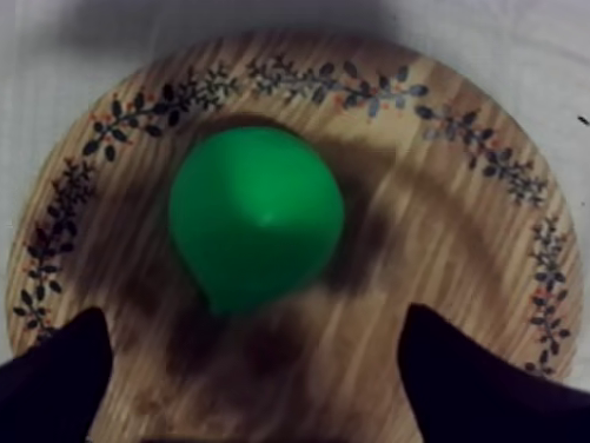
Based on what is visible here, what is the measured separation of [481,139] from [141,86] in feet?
0.50

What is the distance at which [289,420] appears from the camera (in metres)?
0.23

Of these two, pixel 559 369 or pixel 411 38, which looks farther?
pixel 559 369

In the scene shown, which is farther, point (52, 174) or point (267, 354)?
point (267, 354)

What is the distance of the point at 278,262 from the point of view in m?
0.16

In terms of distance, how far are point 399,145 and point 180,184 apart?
9.6 centimetres

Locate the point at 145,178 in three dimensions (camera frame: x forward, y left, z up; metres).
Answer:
(0.195, 0.066, 0.019)

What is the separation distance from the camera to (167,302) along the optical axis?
0.21m

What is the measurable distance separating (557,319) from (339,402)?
0.12 metres

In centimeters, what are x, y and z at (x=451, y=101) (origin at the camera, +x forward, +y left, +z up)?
(19.0, -7.0, 5.3)

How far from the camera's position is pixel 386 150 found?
0.20 meters

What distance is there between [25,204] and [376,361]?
18.8 cm

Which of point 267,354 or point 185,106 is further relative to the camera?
point 267,354

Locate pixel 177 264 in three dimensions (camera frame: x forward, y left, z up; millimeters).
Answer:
(207, 54, -20)

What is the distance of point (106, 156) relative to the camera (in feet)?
0.62

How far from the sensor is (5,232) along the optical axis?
0.666 feet

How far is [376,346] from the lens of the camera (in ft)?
0.71

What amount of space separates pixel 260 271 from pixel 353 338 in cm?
8.2

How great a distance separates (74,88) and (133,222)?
7.0 cm

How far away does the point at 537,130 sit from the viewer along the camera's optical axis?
204 millimetres

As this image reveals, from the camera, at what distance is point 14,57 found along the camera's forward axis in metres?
0.18
